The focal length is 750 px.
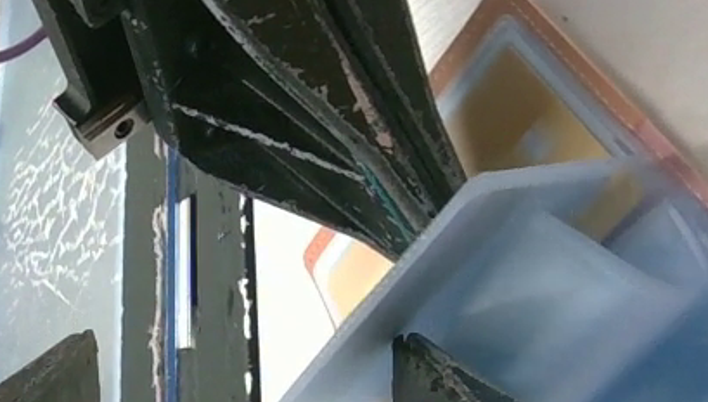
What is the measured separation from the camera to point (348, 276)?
0.228 meters

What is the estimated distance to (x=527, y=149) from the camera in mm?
177

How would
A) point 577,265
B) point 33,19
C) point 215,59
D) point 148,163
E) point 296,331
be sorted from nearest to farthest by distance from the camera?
1. point 577,265
2. point 215,59
3. point 296,331
4. point 148,163
5. point 33,19

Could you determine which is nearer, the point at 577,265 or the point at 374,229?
the point at 577,265

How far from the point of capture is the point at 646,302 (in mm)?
142

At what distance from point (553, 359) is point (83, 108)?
0.121 m

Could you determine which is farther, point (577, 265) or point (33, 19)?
point (33, 19)

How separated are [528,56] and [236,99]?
0.068m

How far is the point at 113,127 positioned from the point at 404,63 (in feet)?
0.244

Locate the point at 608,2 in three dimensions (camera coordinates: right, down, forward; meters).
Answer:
(0.055, -0.043, 0.179)

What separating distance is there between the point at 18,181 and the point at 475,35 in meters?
0.514

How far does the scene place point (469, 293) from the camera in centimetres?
14.4

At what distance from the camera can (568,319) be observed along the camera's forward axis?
0.459ft

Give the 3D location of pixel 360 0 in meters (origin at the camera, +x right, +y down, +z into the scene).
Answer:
(0.001, -0.037, 0.145)

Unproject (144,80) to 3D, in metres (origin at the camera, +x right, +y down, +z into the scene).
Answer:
(-0.049, -0.028, 0.171)

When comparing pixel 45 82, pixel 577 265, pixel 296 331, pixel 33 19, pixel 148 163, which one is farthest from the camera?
pixel 33 19

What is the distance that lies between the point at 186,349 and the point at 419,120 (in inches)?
7.50

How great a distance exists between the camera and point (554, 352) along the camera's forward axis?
142 mm

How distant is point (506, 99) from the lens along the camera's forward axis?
0.185m

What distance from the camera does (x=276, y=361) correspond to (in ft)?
0.831

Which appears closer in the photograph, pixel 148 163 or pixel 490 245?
pixel 490 245

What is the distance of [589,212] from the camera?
15.8 cm

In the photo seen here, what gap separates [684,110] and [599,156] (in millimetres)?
18
